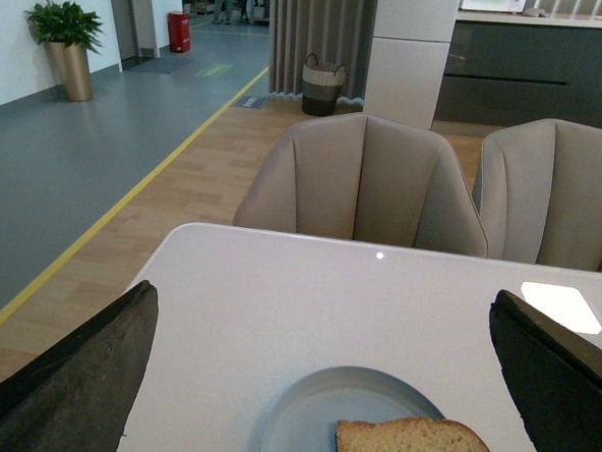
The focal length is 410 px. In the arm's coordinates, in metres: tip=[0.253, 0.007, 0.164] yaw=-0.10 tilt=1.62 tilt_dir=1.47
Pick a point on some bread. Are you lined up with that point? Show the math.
Bread: at (406, 434)
Going straight down, the gripper lands: below the image
Gap right in the image: about 0.109 m
Gap up in the image: about 0.150 m
Image right, in the arm's axes = (cos(yaw), sin(yaw)) = (cos(-0.10), sin(-0.10)) = (0.995, -0.100)
Image up, in the arm's axes = (-sin(yaw), cos(yaw)) = (0.100, 0.995)
Move = gap right * image right + gap up * image up = 0.109 * (0.995, -0.100) + 0.150 * (0.100, 0.995) = (0.123, 0.138) m
Target = tip + move = (0.253, 0.007) + (0.123, 0.138) = (0.376, 0.145) m
Length of the move = sqrt(0.123^2 + 0.138^2) = 0.185 m
Lined up (within 0.02 m)? 0.185 >= 0.02, so no
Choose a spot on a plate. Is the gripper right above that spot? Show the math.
Plate: at (332, 395)
Going straight down, the gripper lands: below the image
Gap right in the image: about 0.054 m
Gap up in the image: about 0.231 m
Image right, in the arm's axes = (cos(yaw), sin(yaw)) = (cos(-0.10), sin(-0.10)) = (0.995, -0.100)
Image up, in the arm's axes = (-sin(yaw), cos(yaw)) = (0.100, 0.995)
Move = gap right * image right + gap up * image up = 0.054 * (0.995, -0.100) + 0.231 * (0.100, 0.995) = (0.077, 0.224) m
Target = tip + move = (0.253, 0.007) + (0.077, 0.224) = (0.330, 0.231) m
Length of the move = sqrt(0.077^2 + 0.224^2) = 0.237 m
Lined up (within 0.02 m)? 0.237 >= 0.02, so no
